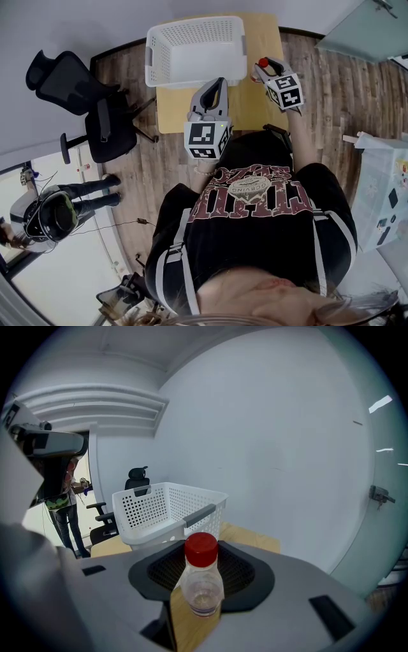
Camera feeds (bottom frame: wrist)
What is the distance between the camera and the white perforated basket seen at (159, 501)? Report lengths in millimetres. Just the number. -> 471
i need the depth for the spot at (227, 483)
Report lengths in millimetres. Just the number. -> 812
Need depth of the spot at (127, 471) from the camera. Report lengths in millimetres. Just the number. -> 1244
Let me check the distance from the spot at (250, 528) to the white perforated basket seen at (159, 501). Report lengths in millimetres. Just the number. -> 735
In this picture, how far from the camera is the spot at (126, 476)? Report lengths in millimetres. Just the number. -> 1244
